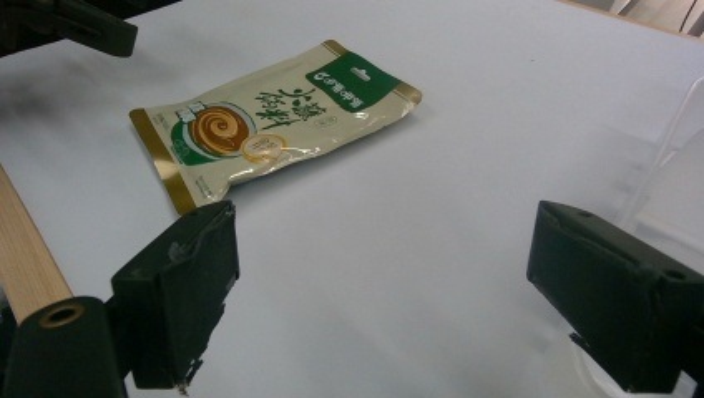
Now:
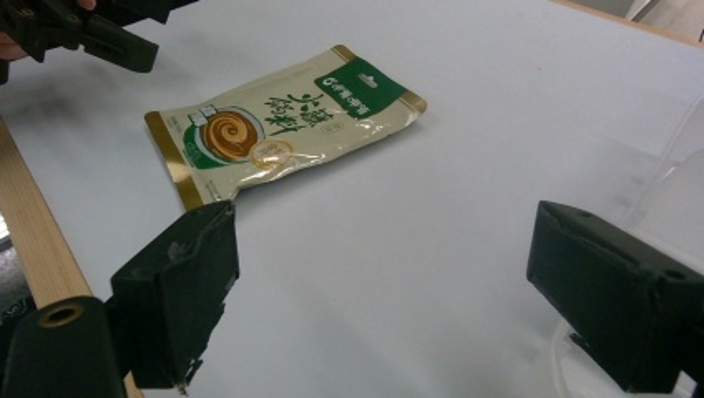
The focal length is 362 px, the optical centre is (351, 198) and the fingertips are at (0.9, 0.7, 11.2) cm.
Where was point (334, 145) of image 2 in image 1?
[328, 138]
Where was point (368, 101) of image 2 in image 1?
[362, 94]
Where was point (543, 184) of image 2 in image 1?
[542, 174]
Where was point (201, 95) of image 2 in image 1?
[189, 92]
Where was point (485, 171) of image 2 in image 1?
[483, 162]
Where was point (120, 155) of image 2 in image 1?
[103, 153]
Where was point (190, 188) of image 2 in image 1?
[178, 185]
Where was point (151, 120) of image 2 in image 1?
[137, 117]
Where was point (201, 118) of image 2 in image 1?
[189, 115]
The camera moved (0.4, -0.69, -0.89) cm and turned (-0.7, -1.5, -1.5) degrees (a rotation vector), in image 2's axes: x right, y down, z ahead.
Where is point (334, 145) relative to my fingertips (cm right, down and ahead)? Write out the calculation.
Same point in image 1: (328, 138)
Lens distortion: small
Corrected for the turn = (328, 138) rotated by (0.7, 1.5, 1.5) degrees = (339, 133)
Shift in y = 133 - 145 = -12 px
Pixels from centre = 133 - 198 = -65 px
Depth = (focal length * move down - pixels from centre * move ahead) / shift = (362 * (-0.69) - (-65) * (-0.89)) / (-12) = (-249.78 - 57.85) / (-12) = -307.63 / (-12) = 25.6 cm
Right of the camera = (x - centre x) * depth / focal length = (334 - 351) * 25.6 / 362 = -1.2 cm
Down from the camera = (y - centre y) * depth / focal length = (145 - 198) * 25.6 / 362 = -3.7 cm
Offset = (right, down, depth) - fingertips = (-1.2, -3.7, 25.6) - (0.9, 0.7, 11.2) = (-2.1, -4.4, 14.4) cm
Between the fingers? no
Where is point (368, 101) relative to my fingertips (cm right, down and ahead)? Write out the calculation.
Same point in image 1: (362, 94)
Lens distortion: small, but the shift is too small to rely on once the turn is undone
Depth ≈ 28.4 cm
Right of the camera = (x - centre x) * depth / focal length = (368 - 351) * 28.4 / 362 = 1.3 cm
Down from the camera = (y - centre y) * depth / focal length = (101 - 198) * 28.4 / 362 = -7.6 cm
Offset = (right, down, depth) - fingertips = (1.3, -7.6, 28.4) - (0.9, 0.7, 11.2) = (0.4, -8.3, 17.2) cm
Between the fingers? no
